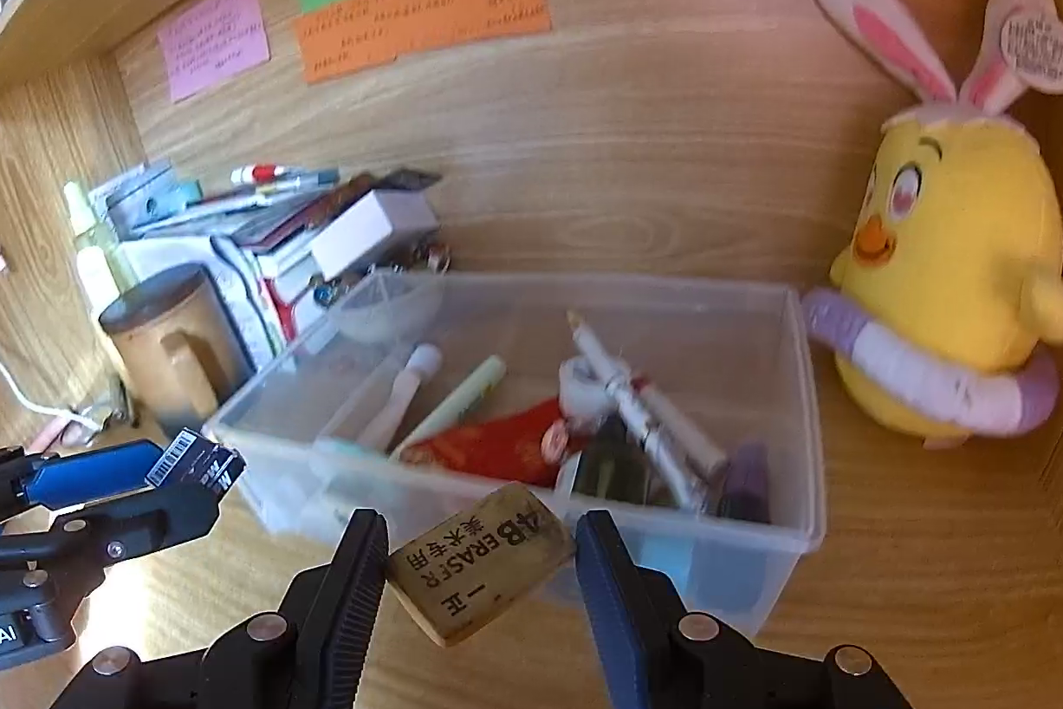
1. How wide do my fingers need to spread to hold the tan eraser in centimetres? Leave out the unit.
2.5
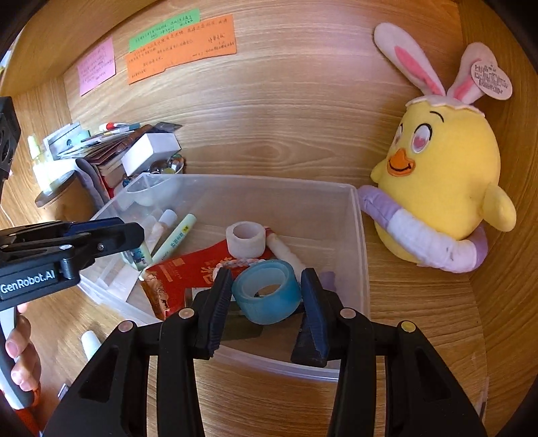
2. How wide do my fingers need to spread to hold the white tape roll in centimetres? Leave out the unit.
3.9
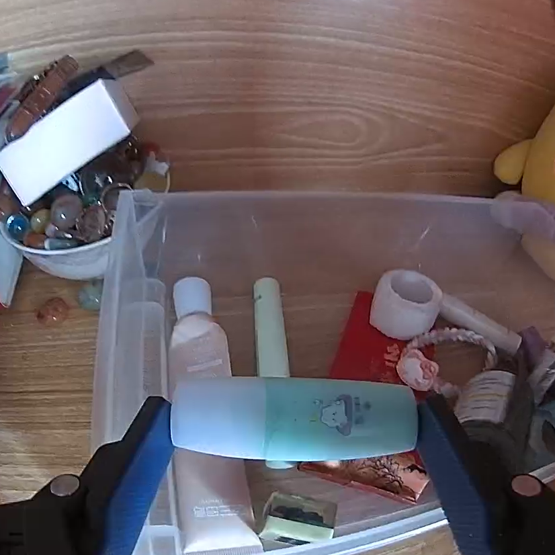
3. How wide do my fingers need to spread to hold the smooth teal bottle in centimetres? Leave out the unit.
2.4
